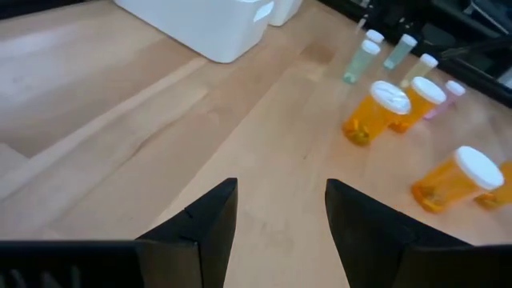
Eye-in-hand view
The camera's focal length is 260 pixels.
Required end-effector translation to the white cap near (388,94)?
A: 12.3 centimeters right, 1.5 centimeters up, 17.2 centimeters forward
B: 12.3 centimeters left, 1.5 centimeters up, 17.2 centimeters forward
A: 12.3 centimeters right, 1.5 centimeters up, 17.2 centimeters forward

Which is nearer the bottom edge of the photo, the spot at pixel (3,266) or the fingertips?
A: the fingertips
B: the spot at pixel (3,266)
B: the spot at pixel (3,266)

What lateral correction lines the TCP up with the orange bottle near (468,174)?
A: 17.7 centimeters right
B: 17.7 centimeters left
A: 17.7 centimeters right

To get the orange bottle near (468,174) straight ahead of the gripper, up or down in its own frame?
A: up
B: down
B: down

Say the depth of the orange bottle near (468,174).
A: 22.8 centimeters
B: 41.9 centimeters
A: 22.8 centimeters

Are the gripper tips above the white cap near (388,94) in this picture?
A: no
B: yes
A: no

